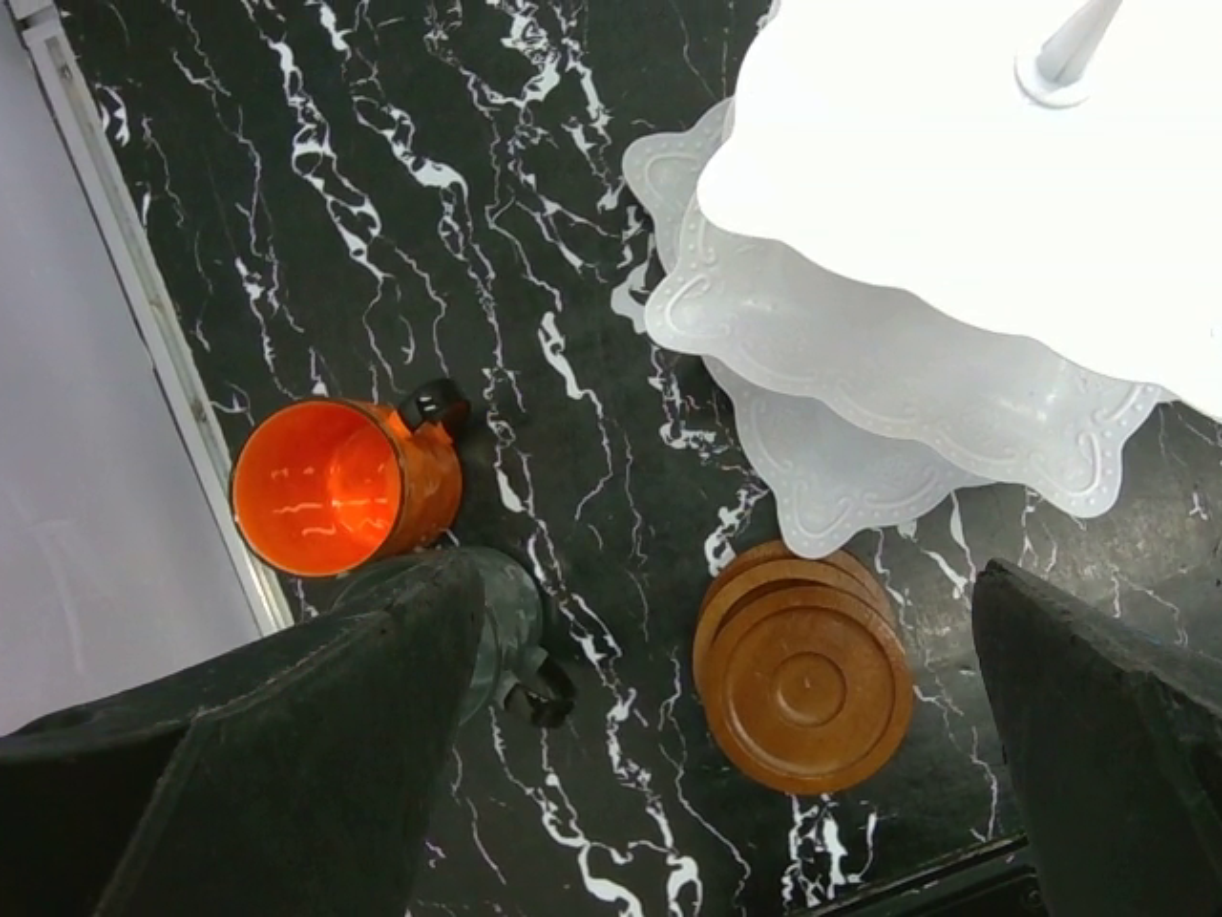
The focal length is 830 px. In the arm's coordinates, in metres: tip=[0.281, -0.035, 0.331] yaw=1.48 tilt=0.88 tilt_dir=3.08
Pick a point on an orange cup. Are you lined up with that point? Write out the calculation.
Orange cup: pixel (344, 488)
Going straight down, the gripper lands at: (751, 501)
Offset right in the picture ~ -0.232 m
Offset up in the picture ~ 0.007 m
Picture right, in the arm's axes = (cos(yaw), sin(yaw)) = (cos(1.48), sin(1.48)) = (0.091, 0.996)
Picture up, in the arm's axes = (-sin(yaw), cos(yaw)) = (-0.996, 0.091)
Move = offset right * picture right + offset up * picture up = -0.232 * (0.091, 0.996) + 0.007 * (-0.996, 0.091) = (-0.028, -0.230) m
New position = tip + move = (0.281, -0.035) + (-0.028, -0.230) = (0.253, -0.265) m
Distance to move = sqrt((-0.028)**2 + (-0.230)**2) = 0.232 m
Lined up (within 0.02 m)? 0.232 >= 0.02, so no
